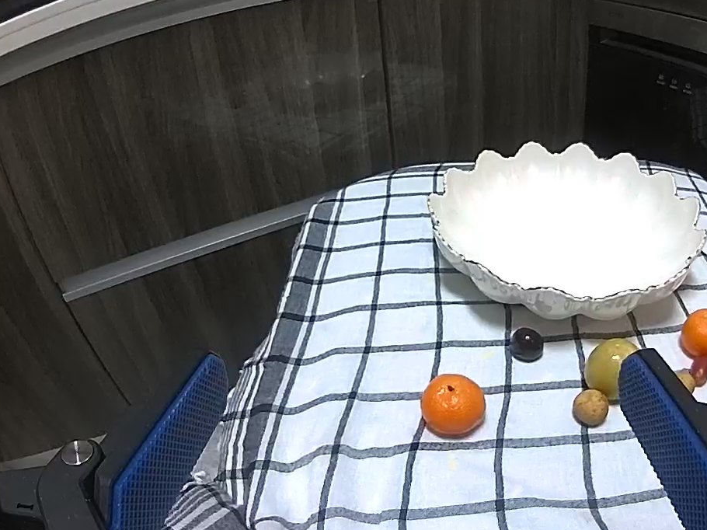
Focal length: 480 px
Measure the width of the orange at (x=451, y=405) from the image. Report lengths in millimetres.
45 millimetres
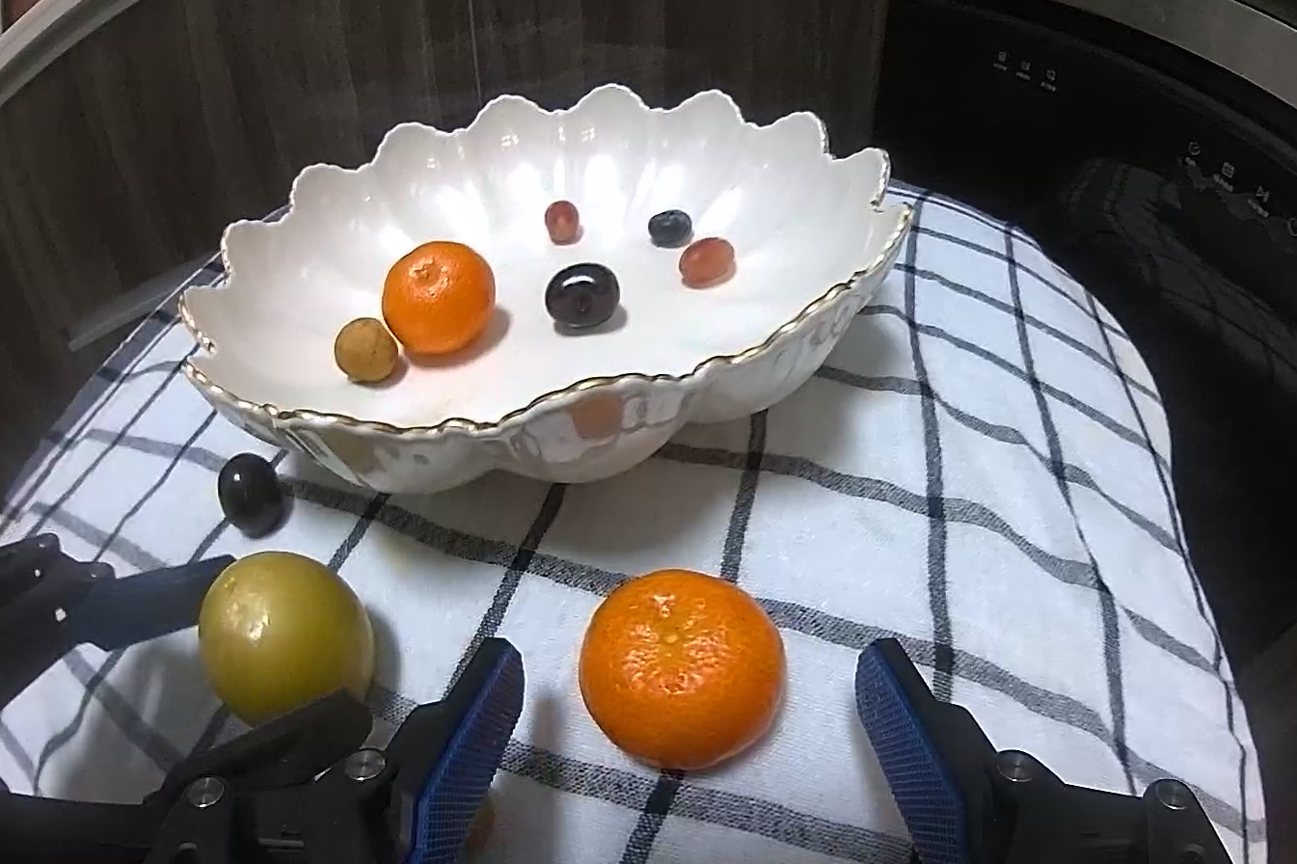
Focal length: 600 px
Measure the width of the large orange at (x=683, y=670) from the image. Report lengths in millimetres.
43 millimetres
